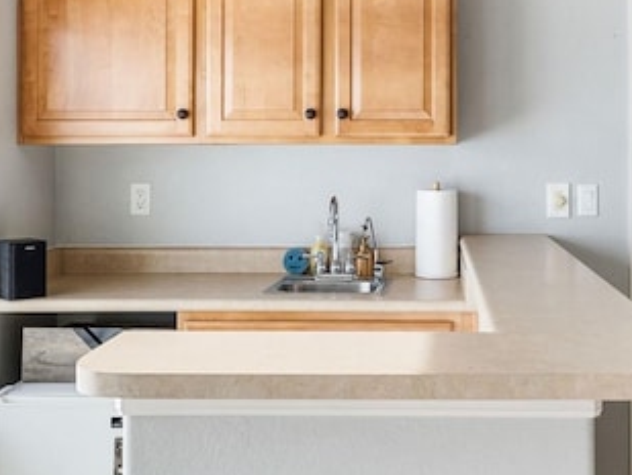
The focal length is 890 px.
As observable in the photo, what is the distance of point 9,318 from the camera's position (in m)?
2.93

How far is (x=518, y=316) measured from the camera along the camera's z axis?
1.49m

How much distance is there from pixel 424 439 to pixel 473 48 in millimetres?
2035

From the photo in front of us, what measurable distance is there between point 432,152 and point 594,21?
28.1 inches

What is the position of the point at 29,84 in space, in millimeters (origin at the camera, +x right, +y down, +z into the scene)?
(-900, -487, 2917)

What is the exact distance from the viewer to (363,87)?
2771 mm

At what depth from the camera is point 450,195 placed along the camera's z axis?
9.39 feet

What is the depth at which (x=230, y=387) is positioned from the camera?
3.75ft

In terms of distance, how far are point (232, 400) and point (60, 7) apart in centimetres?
204

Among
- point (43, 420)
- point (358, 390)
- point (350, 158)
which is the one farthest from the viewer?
point (350, 158)

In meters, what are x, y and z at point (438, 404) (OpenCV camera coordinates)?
(0.17, 0.23, 1.22)

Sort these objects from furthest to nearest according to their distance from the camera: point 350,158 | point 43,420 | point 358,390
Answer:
1. point 350,158
2. point 43,420
3. point 358,390

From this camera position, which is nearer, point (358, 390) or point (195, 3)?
point (358, 390)

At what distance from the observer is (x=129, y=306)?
2.66 meters

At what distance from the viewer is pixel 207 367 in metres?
1.18

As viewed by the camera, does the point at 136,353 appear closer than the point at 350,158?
Yes

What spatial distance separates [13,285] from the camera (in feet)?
8.75

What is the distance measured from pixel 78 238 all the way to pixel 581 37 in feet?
6.20

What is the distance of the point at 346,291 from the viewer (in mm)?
2915

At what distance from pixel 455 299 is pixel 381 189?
2.12ft

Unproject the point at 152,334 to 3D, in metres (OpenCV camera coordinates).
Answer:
(-0.25, 0.15, 1.42)

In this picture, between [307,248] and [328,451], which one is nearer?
[328,451]

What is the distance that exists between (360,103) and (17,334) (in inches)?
52.0
